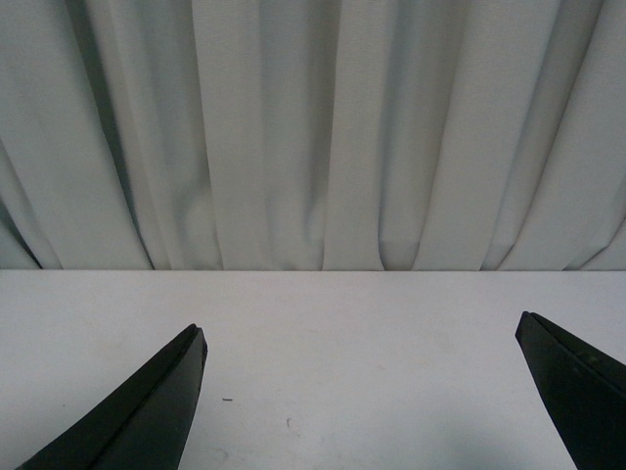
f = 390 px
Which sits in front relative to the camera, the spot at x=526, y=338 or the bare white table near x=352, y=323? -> the spot at x=526, y=338
